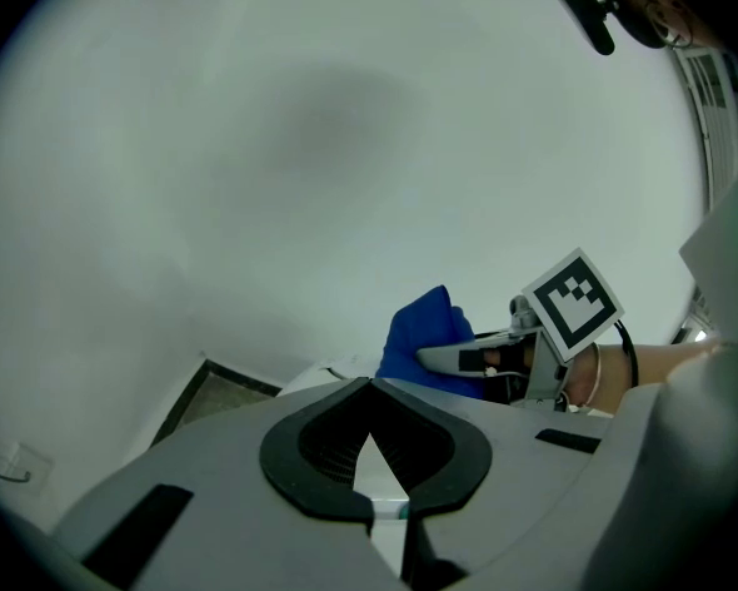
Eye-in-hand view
Verify: the surface at (215, 165) has smaller depth from the camera than the blue cloth seen at (423, 337).
no
Depth estimate for the surface at (465, 125), please. Round it. Answer in a sentence.
In this image, the depth of the surface at (465, 125) is roughly 0.24 m.
Estimate the distance from the camera to the surface at (254, 173). Round it. Answer in a sentence.
Looking through the camera, the surface at (254, 173) is about 0.28 m away.
Given the surface at (255, 363) and the surface at (385, 287), return the one farther from the camera. Answer in a sentence.
From the camera's viewpoint, the farther of the surface at (255, 363) and the surface at (385, 287) is the surface at (255, 363).
Which is farther out, the surface at (508, 215) or the surface at (467, 133)? Answer in a sentence.
Between the surface at (508, 215) and the surface at (467, 133), the one lying at greater depth is the surface at (508, 215).
Estimate the true distance between the surface at (467, 133) and the blue cloth seen at (423, 337). Round it. Answer in a sentence.
The distance of the surface at (467, 133) from the blue cloth seen at (423, 337) is about 0.35 m.
